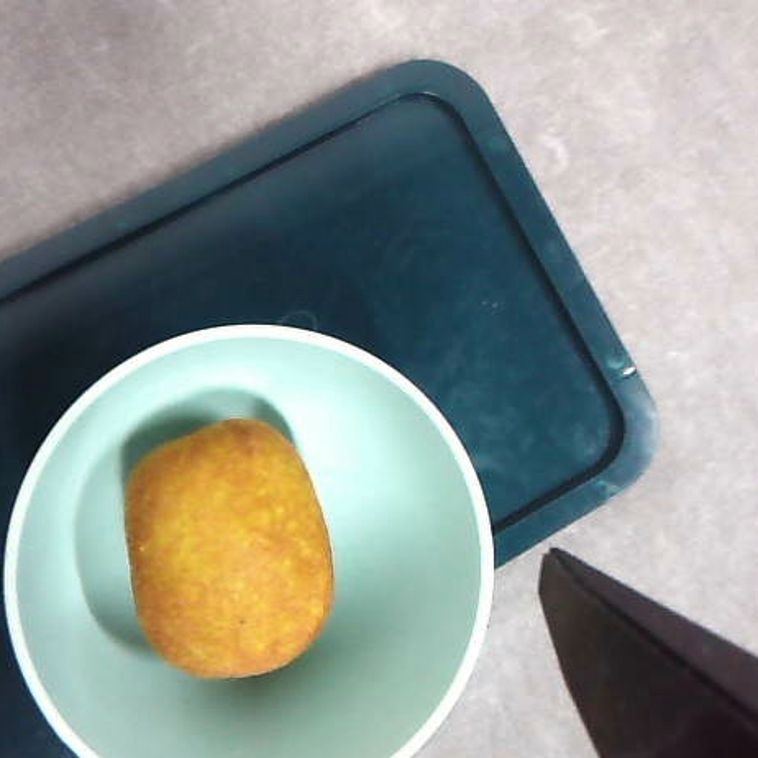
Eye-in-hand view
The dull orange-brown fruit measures 56 millimeters across.
